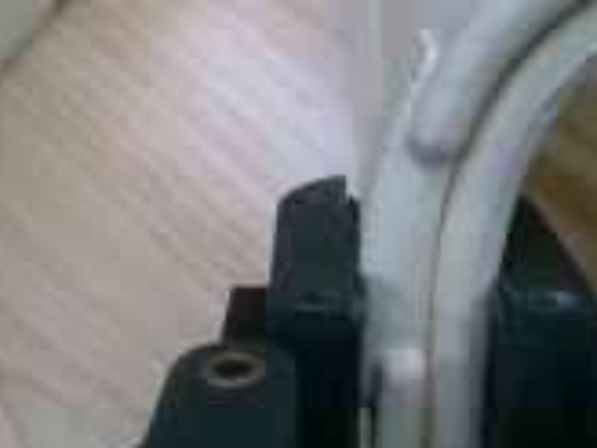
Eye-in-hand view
[request] What's the depth of pixel column 282, row 289 in this frame, in inches? Format: JSON
[reply] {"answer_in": 3}
[request] How far does pixel column 27, row 413 lie from the point of view of this shot, in inches? Format: JSON
[reply] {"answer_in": 7}
[request] does the camera sit more than 1.4 inches from pixel column 260, row 431
Format: JSON
[reply] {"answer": true}
[request] which is deeper pixel column 562, row 340 or pixel column 45, row 387
Format: JSON
[reply] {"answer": "pixel column 45, row 387"}
[request] Estimate the distance between the camera and pixel column 111, row 81. Answer in inches. Format: JSON
[reply] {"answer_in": 8}
